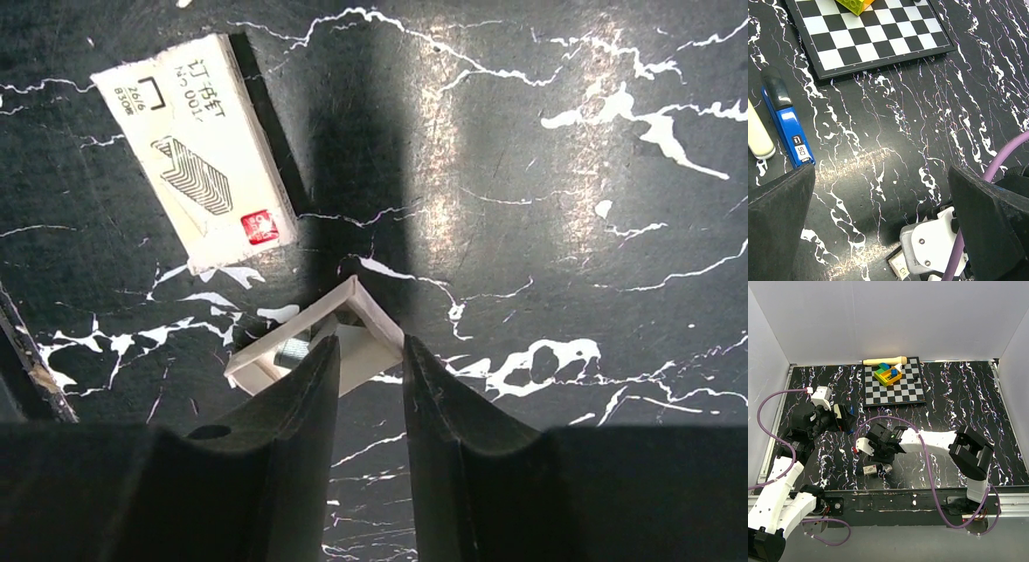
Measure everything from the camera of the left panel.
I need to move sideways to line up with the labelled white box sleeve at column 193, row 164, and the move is 4 cm to the left.
